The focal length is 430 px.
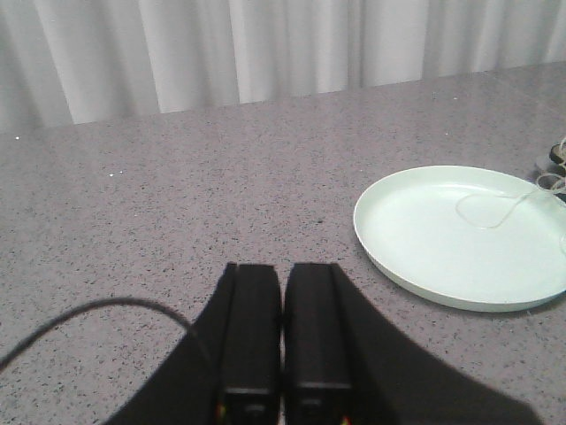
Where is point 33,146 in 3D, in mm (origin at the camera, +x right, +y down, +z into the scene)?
(-349, -65, 610)

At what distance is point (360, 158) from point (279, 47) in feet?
0.882

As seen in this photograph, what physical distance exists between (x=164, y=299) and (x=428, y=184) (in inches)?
10.88

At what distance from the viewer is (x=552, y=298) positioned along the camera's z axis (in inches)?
11.89

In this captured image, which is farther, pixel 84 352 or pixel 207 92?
pixel 207 92

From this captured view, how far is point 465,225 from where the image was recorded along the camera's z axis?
15.38 inches

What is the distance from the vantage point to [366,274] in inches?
13.80

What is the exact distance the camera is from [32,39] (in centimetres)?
62.0

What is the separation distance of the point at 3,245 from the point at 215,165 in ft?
0.753

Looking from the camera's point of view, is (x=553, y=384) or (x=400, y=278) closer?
(x=553, y=384)

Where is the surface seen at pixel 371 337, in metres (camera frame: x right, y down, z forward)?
(0.016, 0.026, 0.078)

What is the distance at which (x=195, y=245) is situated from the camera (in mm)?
398

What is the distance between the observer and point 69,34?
613 millimetres

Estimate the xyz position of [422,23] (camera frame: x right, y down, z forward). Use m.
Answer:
(0.214, -0.262, 0.676)

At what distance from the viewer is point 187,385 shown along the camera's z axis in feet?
0.224

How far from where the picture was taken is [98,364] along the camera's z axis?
0.298 m

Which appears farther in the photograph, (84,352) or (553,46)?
(553,46)

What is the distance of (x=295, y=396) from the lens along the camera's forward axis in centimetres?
7.7

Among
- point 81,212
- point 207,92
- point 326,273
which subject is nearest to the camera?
point 326,273

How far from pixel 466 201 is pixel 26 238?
428mm

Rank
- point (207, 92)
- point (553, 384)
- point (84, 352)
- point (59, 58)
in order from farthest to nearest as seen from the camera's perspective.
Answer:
point (207, 92)
point (59, 58)
point (84, 352)
point (553, 384)

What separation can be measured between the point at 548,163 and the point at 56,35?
63.2 centimetres

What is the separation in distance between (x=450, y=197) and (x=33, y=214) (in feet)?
1.413
